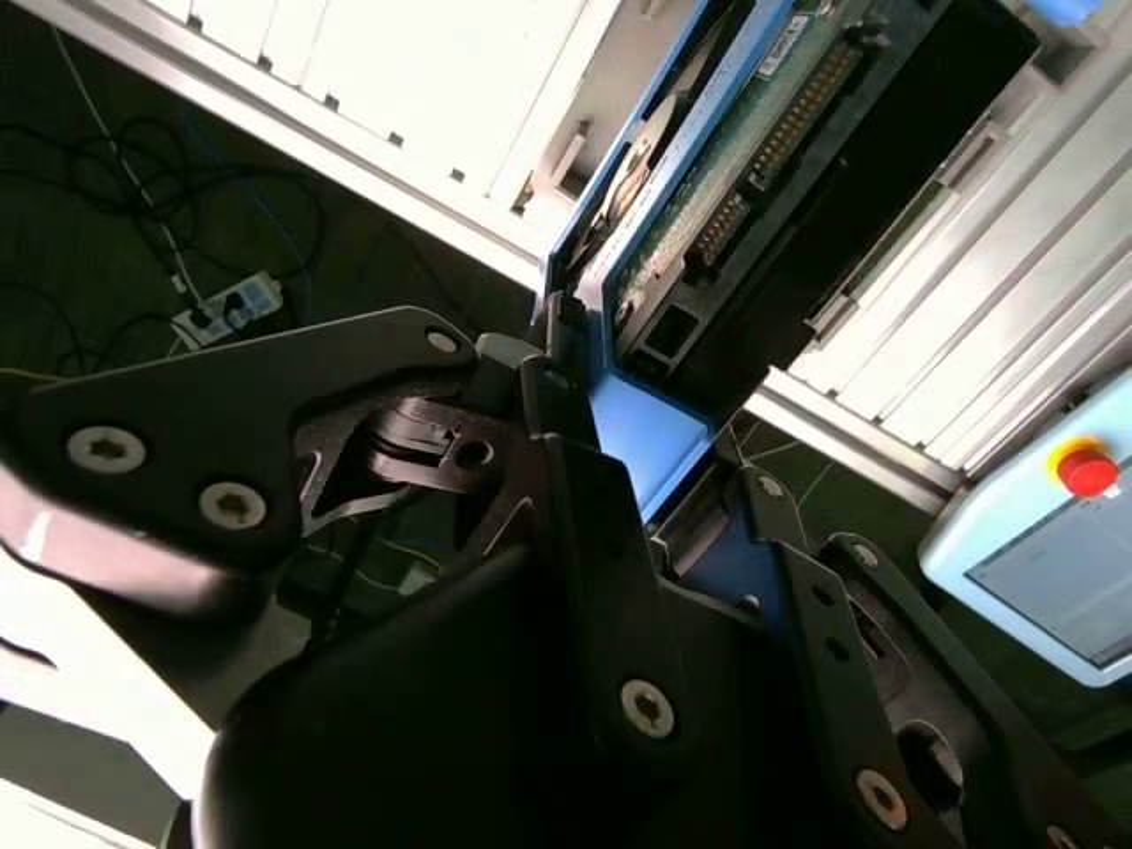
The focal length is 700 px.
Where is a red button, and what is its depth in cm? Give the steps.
Location: (1086, 473)
Endpoints: (1072, 451), (1103, 492)
Size in pixels = sqrt((1103 - 1072)^2 + (492 - 451)^2) = 51 px
Physical size ≈ 3.0 cm
Depth = focal length * physical size / size in pixels = 700 * 3.0 / 51 = 41.2 cm
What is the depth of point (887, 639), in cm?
11.0
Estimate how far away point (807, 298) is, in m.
0.119
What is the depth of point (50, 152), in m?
1.221
